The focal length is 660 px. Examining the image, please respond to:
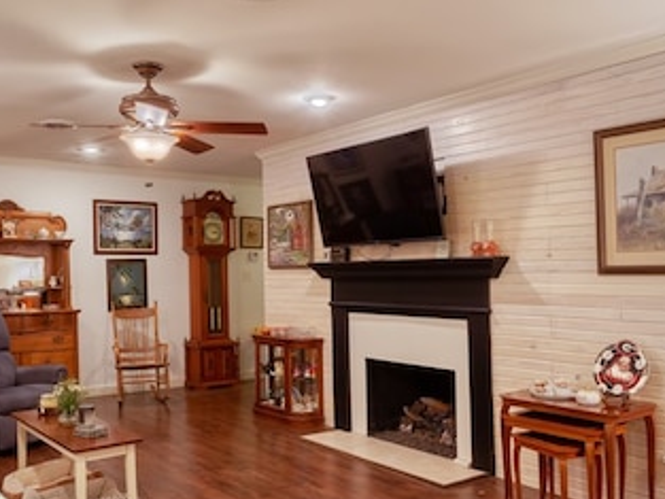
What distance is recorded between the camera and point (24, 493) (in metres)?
3.37

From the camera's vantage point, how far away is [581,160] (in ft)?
13.1

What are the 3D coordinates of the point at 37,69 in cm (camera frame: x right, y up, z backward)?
(-166, 100, -366)

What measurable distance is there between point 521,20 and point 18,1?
227cm

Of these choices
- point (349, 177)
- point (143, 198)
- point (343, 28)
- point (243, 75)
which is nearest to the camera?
point (343, 28)

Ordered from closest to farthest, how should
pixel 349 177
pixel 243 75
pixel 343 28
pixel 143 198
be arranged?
pixel 343 28
pixel 243 75
pixel 349 177
pixel 143 198

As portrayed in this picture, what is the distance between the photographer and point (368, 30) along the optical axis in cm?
335

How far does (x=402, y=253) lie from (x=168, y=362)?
3.60 m

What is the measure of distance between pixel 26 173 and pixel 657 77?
5.71 m

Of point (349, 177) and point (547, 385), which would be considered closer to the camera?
point (547, 385)

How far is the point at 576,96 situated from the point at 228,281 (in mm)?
5047

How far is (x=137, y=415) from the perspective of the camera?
240 inches

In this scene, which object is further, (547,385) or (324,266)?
(324,266)

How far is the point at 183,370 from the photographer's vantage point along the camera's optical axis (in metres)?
7.69

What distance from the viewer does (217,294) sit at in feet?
25.9

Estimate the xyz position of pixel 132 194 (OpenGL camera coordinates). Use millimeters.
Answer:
(-2305, 620, -7450)

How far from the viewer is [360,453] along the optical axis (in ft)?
15.5

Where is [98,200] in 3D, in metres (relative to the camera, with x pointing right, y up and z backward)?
(-2.61, 0.53, -7.18)

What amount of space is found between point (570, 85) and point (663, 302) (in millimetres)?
1353

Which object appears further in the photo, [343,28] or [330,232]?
[330,232]

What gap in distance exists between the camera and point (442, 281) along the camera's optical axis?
4.70 meters

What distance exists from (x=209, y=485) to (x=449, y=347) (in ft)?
6.23

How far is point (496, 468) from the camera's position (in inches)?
169
